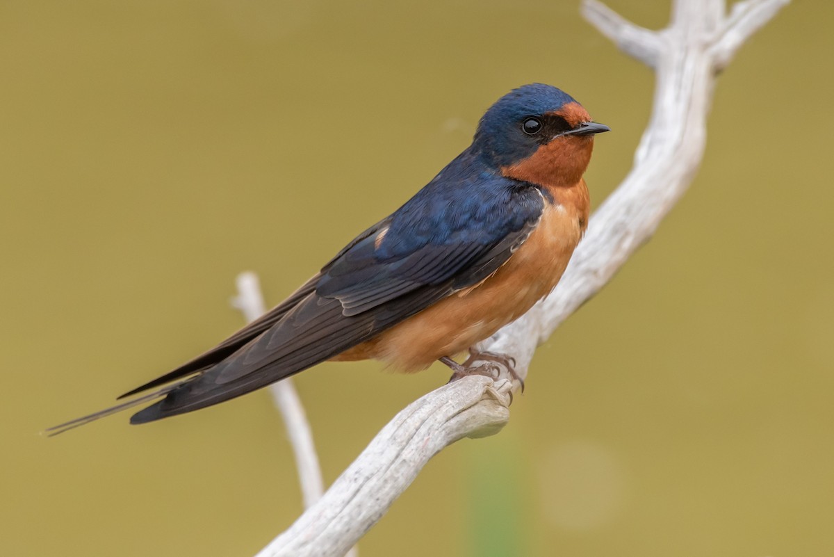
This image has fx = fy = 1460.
**From the camera, how far is the barn swallow at <418, 263> (meters)?**
0.390 m

**Guess how far point <171, 390> is from the lens. In meters, please.**
0.363 m

**whats closer to the camera point <537, 145> or point <691, 83>**
point <537, 145>

**distance camera point <520, 299>
In meters, please.**
0.384 m

